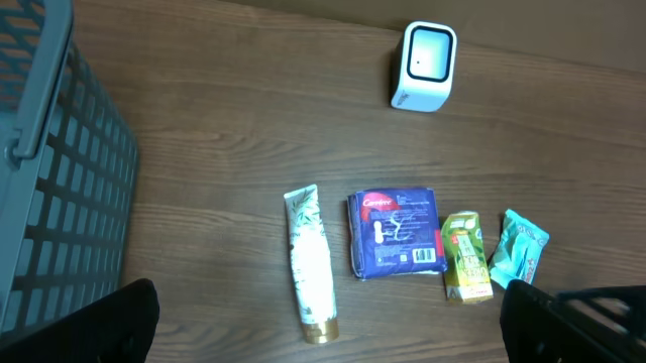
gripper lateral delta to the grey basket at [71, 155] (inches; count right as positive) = -8.6
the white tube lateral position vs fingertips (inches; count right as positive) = -0.9
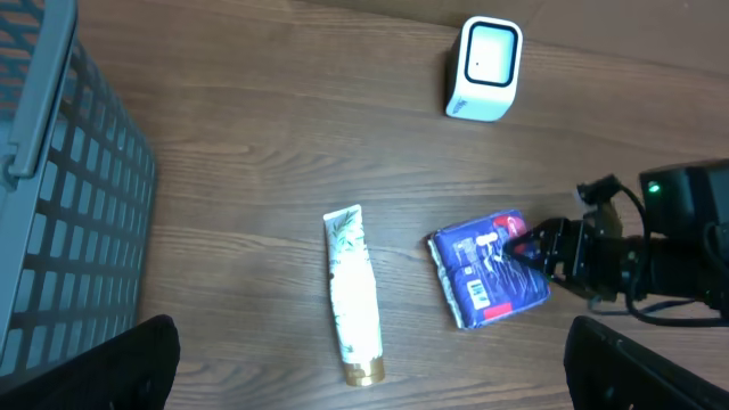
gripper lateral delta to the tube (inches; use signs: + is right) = -0.6
